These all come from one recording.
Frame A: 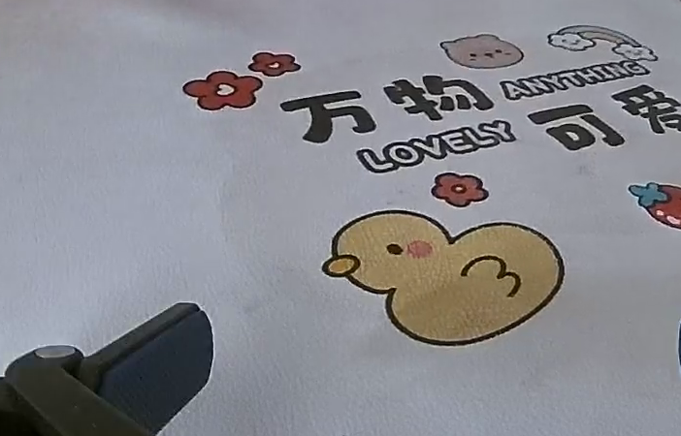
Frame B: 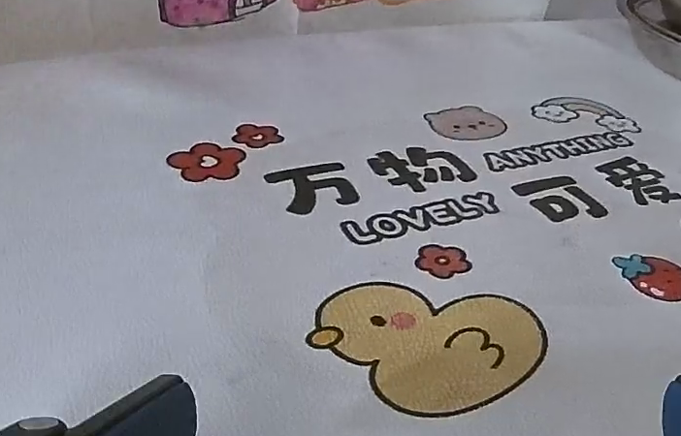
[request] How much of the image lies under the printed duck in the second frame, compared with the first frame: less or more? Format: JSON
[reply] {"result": "less"}
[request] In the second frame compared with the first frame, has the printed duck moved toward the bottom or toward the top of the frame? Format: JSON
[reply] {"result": "toward the bottom"}
